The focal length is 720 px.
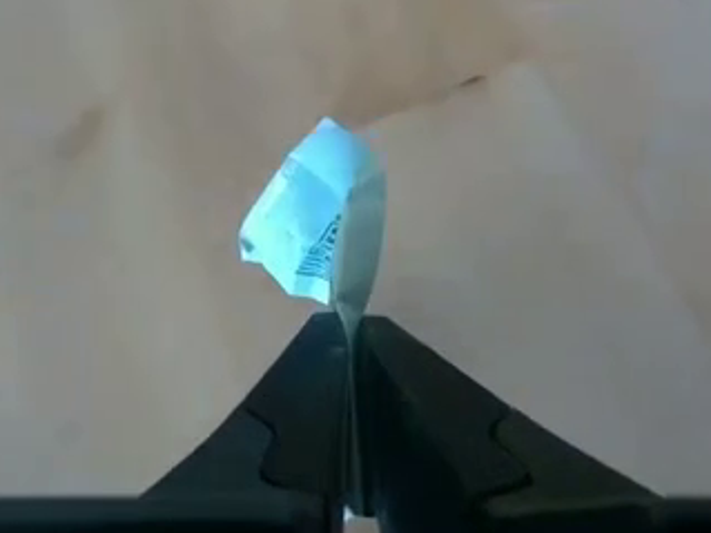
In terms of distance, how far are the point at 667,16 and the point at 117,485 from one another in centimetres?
14.4

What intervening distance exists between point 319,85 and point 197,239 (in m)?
0.04

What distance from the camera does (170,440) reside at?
136mm

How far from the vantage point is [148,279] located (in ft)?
0.49

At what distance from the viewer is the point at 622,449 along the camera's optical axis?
0.408ft

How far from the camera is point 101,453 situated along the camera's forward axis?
5.37 inches

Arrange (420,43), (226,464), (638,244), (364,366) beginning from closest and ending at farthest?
1. (226,464)
2. (364,366)
3. (638,244)
4. (420,43)

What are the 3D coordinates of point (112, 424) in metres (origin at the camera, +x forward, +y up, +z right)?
(0.138, -0.031, -0.047)

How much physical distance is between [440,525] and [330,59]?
0.12 meters

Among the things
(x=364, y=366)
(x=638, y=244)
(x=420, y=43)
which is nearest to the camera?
(x=364, y=366)

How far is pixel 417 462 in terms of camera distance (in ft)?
0.25

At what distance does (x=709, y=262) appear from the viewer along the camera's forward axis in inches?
5.23

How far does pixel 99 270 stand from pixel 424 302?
69 mm

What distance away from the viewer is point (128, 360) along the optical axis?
143mm

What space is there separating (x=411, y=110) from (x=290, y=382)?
87 millimetres

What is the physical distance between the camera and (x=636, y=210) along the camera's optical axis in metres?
0.14

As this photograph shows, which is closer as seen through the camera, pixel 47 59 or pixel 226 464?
pixel 226 464

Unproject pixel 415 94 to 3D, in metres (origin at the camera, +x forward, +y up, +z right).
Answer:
(0.155, 0.037, 0.013)

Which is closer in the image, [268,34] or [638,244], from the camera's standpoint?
[638,244]

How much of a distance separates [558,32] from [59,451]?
0.13 metres

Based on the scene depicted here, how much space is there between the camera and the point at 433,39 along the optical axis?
0.16 meters

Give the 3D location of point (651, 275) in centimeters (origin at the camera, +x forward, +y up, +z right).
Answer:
(13.4, -0.1, 5.2)

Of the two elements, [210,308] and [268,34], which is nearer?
[210,308]
